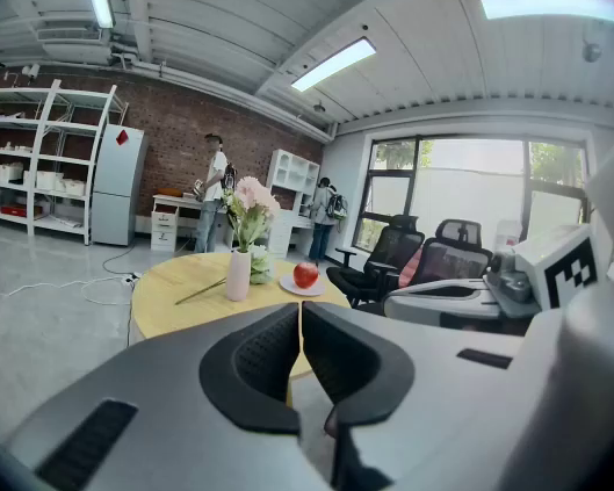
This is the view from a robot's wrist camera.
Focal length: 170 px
**Question:** pixel (271,276) further from lens than the vase at (238,273)
**Answer:** yes

**Question:** Along the viewing direction, how far away is pixel (355,157), in centimetres? Round it. Don't use digits.
**Answer:** two hundred ninety-nine centimetres

**Question:** How far is pixel (354,233) to the vase at (238,273), in centimetres? Round it. Don't use digits.
**Answer:** three hundred twelve centimetres

**Question:** Give the 3D distance separating pixel (271,276) and pixel (300,136). (in centimetres) Round it. Don't use digits.
**Answer:** three hundred fifty-six centimetres

**Question:** Not the pixel distance, the real one: how far is pixel (355,157) from pixel (438,152), in centimetres? Round it. Don't use digits.
**Answer:** one hundred forty-six centimetres

**Question:** I want to know how far pixel (281,134) is from the camera. (in centimetres) Round it. Don't use digits.
**Answer:** two hundred ninety-five centimetres

**Question:** dist pixel (194,102) to pixel (281,134), in centimetres? Round it. Don't use digits.
**Answer:** one hundred sixty-seven centimetres

